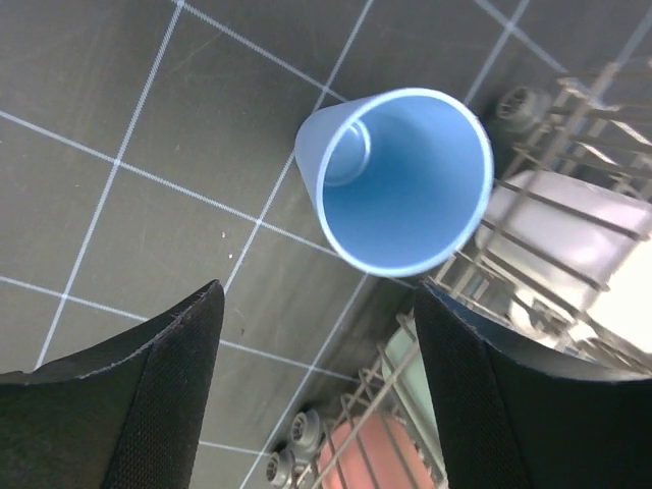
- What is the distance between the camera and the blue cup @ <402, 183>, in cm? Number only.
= 25
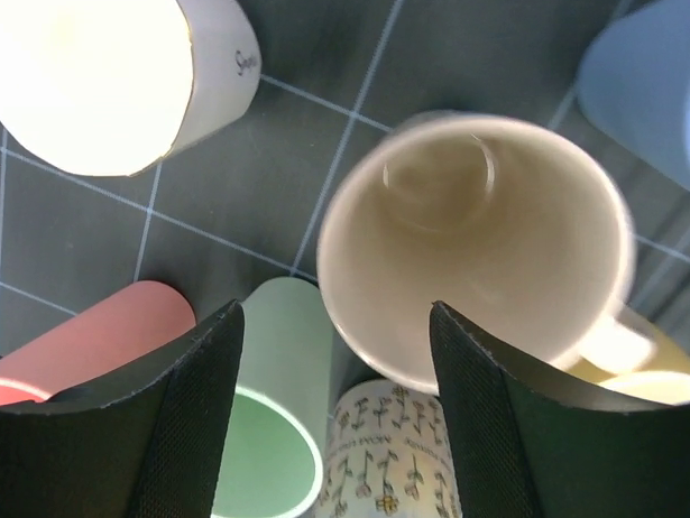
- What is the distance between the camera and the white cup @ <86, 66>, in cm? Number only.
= 15
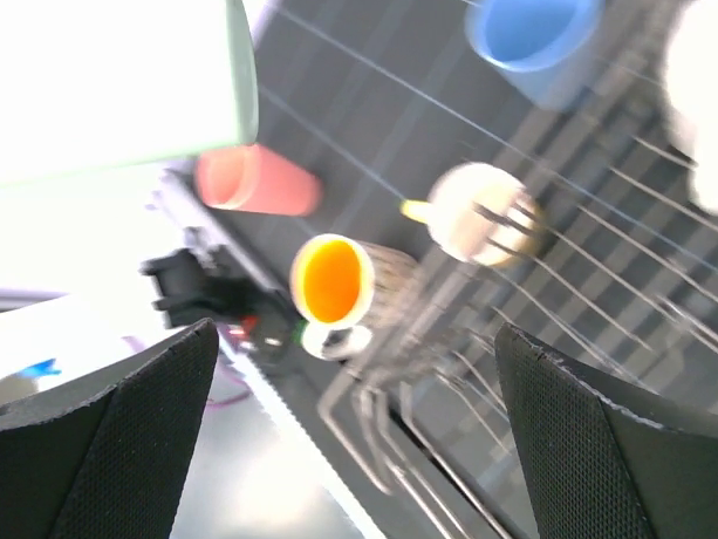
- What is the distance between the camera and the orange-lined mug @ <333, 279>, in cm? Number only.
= 48
